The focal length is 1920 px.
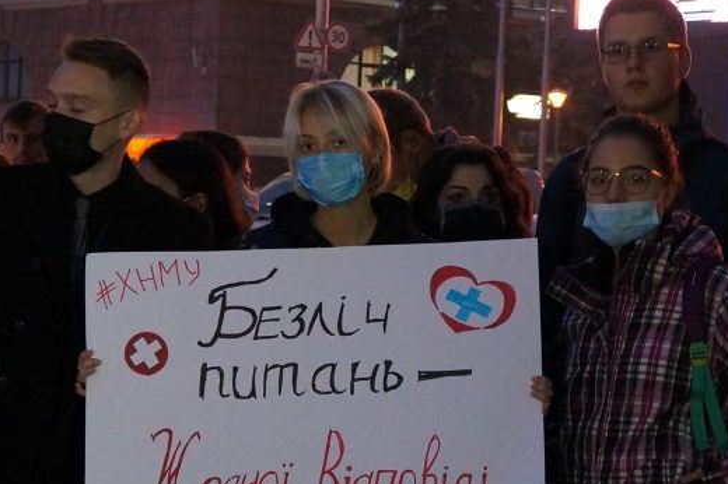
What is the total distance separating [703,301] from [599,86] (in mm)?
57014

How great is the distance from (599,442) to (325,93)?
1.02 metres

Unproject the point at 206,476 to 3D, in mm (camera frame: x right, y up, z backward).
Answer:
(-345, -514, -4214)

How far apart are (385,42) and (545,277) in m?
50.7

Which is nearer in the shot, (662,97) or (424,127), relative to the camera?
(662,97)

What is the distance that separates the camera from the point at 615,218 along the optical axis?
4.22 meters

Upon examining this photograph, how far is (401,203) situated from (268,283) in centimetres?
42

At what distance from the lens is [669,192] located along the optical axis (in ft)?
14.0

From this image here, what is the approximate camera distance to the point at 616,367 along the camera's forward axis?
4.16m

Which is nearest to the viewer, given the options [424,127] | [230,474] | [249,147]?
[230,474]

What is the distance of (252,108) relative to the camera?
5050 centimetres

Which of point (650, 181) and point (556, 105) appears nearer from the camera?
point (650, 181)

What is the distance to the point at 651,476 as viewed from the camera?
4114 mm

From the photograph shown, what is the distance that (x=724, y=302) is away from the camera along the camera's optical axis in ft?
13.5

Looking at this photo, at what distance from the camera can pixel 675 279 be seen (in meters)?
4.19

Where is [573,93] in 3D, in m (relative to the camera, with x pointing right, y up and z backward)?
(6.70, 4.77, -61.65)

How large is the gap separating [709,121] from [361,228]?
2454 cm

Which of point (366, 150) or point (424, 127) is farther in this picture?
point (424, 127)

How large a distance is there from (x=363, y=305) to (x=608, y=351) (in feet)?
1.81

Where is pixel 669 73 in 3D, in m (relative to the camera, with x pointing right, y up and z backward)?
(0.76, 0.42, -4.80)

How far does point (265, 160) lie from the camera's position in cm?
5056

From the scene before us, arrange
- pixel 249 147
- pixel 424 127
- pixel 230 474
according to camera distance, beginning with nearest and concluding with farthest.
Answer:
pixel 230 474 → pixel 424 127 → pixel 249 147

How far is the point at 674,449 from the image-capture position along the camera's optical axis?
4.12 metres
